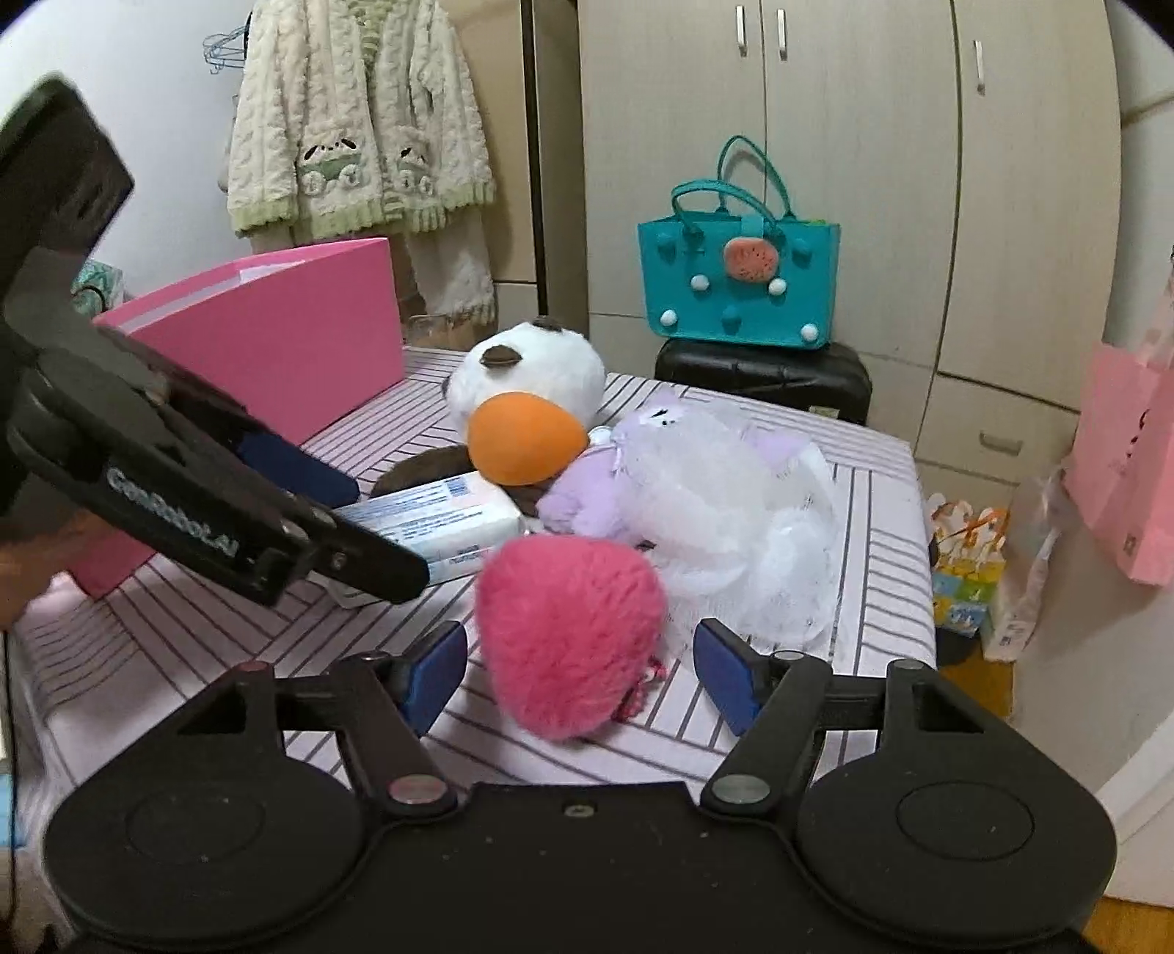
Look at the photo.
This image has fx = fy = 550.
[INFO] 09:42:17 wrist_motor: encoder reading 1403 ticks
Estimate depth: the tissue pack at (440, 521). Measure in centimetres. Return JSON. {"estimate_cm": 20.7}
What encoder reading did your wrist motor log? The wrist motor logged an encoder reading of 1403 ticks.
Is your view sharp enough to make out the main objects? Yes, mostly sharp, slightly grainy
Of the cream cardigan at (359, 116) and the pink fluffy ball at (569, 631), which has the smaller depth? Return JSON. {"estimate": "pink fluffy ball"}
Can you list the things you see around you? I see a pink fluffy ball, a plush toy with an orange beak, a purple plush in a translucent bag, a white packet, a pink box, a teal handbag, a fuzzy cardigan and some cupboards.
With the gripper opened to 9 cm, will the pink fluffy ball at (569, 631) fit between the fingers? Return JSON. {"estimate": true}
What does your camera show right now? A gripper is held around a fluffy pink object on a striped surface, with plush toys behind it and another black gripper reaching in from the left of a room with pale cupboards.
